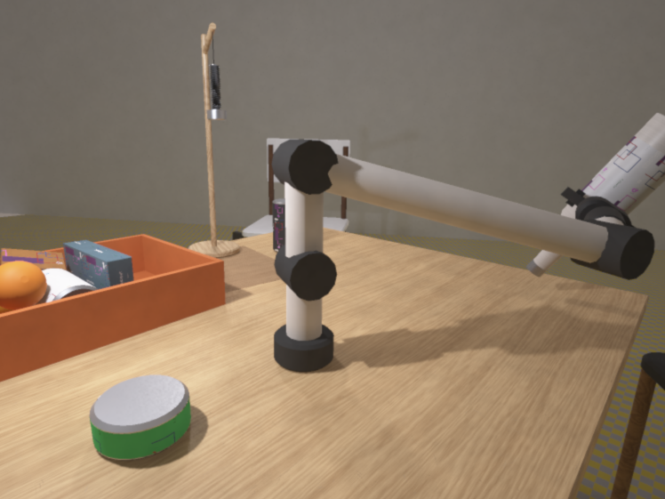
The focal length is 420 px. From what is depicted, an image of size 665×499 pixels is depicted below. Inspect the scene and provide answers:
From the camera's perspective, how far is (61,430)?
15.47 inches

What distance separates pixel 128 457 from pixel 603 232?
0.528 m

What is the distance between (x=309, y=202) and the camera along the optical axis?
461 mm

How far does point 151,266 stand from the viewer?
0.815 m

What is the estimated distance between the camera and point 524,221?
467mm

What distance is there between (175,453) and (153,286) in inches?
10.78

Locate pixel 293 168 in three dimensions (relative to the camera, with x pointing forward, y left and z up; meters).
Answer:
(0.434, 0.040, 0.084)

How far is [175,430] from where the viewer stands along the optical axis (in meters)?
0.374

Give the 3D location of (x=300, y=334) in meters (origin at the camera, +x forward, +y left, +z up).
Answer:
(0.502, 0.039, -0.101)

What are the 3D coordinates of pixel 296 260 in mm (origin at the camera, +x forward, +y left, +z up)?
(467, 40, -12)

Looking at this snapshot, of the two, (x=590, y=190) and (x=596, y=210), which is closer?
(x=596, y=210)

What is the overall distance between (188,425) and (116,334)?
227 millimetres

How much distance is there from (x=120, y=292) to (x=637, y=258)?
0.623m

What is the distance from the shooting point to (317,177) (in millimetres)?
448

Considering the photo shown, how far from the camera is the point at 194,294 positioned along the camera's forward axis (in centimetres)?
64.0

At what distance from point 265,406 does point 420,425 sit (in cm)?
15.8

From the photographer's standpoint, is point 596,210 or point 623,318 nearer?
point 596,210

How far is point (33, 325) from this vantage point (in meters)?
0.477

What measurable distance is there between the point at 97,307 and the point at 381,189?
0.386m

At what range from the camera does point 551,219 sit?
18.60 inches
